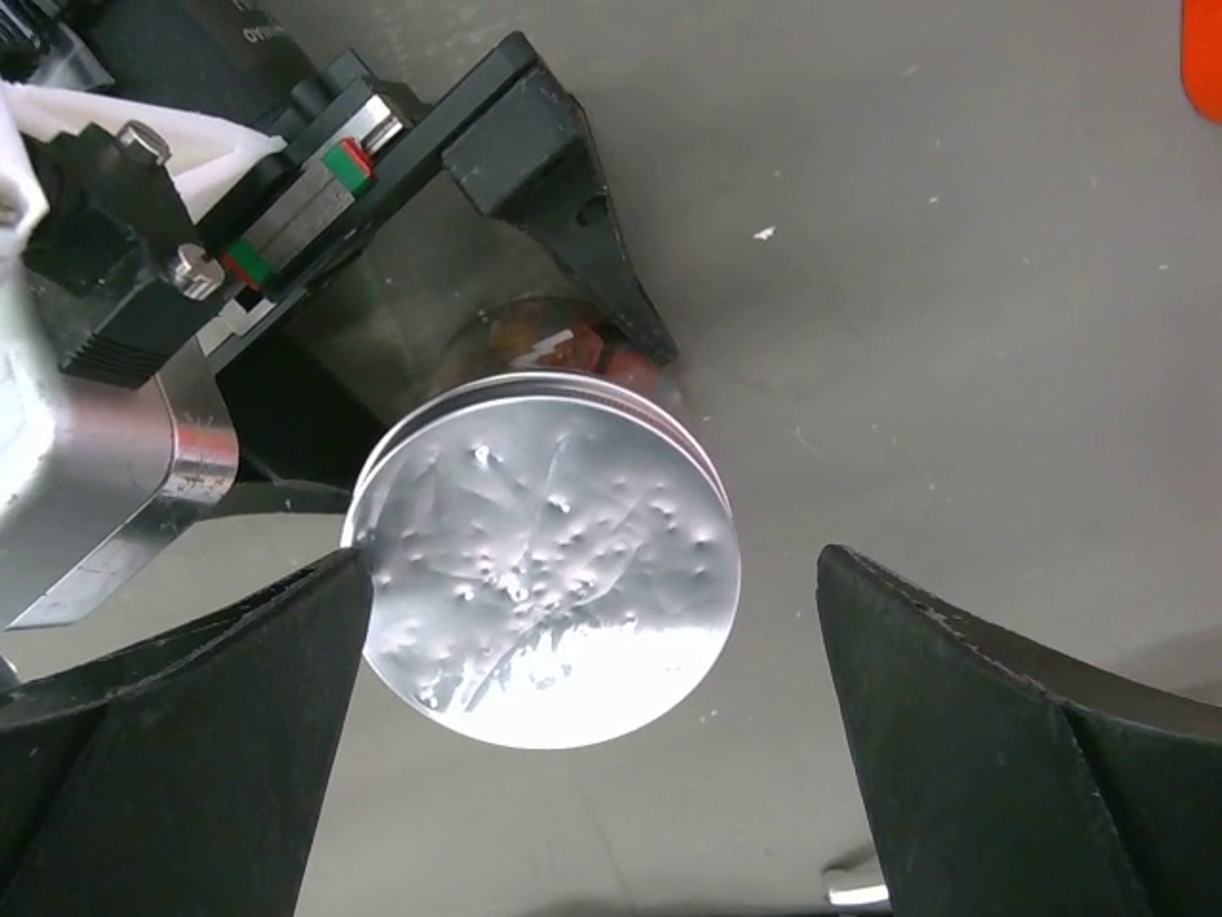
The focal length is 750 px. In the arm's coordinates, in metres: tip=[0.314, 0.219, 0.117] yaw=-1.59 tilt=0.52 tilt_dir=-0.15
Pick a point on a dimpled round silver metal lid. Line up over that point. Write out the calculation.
Dimpled round silver metal lid: pixel (541, 524)
Spot straight below the gripper: (590, 555)
Offset right in the image ~ -0.010 m
Offset up in the image ~ 0.007 m
Image right, in the arm's axes = (cos(yaw), sin(yaw)) = (cos(-1.59), sin(-1.59)) = (-0.019, -1.000)
Image up, in the arm's axes = (-sin(yaw), cos(yaw)) = (1.000, -0.019)
Move = offset right * image right + offset up * image up = -0.010 * (-0.019, -1.000) + 0.007 * (1.000, -0.019) = (0.007, 0.010) m
Target = tip + move = (0.314, 0.219) + (0.007, 0.010) = (0.321, 0.229) m
Length of the move = sqrt(0.007**2 + 0.010**2) = 0.012 m
Lined up to begin with (within 0.02 m)? 0.012 < 0.02, so yes
